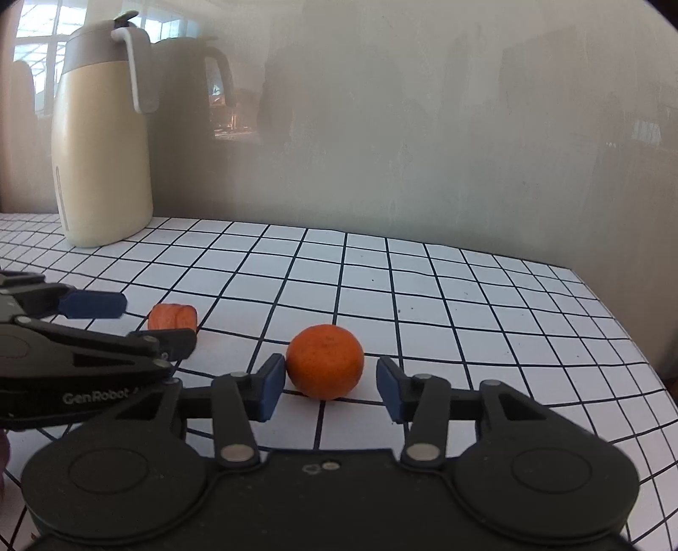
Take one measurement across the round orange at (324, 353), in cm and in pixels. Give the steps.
Actual span ≈ 3.9 cm
Edges: (321, 324), (330, 400)
Span in the image = √((330 - 321)² + (400 - 324)²) = 77 px
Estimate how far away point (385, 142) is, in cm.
35.1
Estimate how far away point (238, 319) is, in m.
0.227
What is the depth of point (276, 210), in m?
0.406
